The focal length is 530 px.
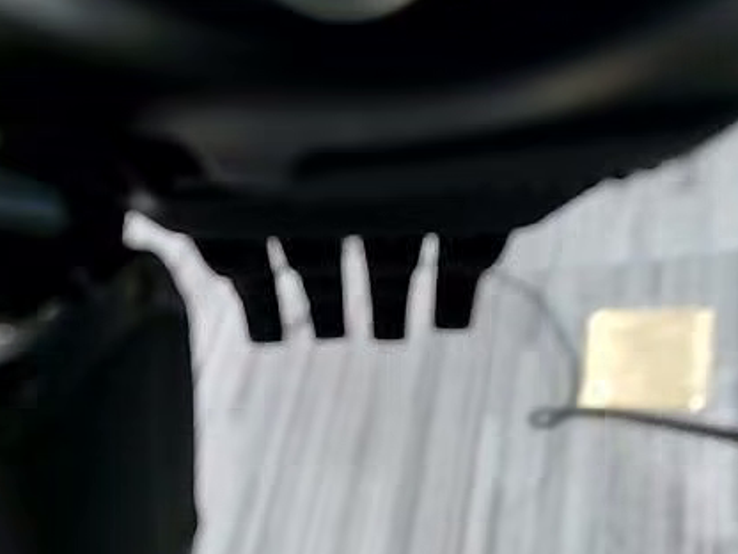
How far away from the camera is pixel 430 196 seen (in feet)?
0.231

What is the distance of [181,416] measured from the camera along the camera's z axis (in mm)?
110

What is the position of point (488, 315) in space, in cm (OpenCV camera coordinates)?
(16.4, 5.3, 73.0)

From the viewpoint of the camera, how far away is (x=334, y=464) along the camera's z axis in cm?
74.1

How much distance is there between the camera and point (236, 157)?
0.205ft

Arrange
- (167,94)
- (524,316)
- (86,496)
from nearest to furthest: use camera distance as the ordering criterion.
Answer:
(167,94)
(86,496)
(524,316)

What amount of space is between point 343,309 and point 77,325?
0.068 metres

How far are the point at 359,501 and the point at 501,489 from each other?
0.197 metres

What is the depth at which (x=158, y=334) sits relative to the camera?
0.099 meters

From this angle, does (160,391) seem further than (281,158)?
Yes

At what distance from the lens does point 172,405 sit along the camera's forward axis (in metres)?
0.105

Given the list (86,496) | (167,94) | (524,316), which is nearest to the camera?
(167,94)

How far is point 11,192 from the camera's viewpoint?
0.234 feet

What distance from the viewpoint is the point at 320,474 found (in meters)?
0.745

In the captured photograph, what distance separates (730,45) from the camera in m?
0.053

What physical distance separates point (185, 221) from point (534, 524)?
60.0 cm

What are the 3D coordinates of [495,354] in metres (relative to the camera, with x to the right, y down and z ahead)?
(0.167, 0.102, 0.697)

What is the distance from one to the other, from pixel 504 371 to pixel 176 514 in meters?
0.612

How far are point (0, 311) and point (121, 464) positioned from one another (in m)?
0.031

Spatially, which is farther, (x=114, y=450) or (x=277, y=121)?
(x=114, y=450)

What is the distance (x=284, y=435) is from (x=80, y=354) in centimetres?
77.7

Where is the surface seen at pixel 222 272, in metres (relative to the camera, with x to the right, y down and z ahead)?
(-0.032, -0.001, 0.119)

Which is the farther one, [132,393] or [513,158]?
[132,393]
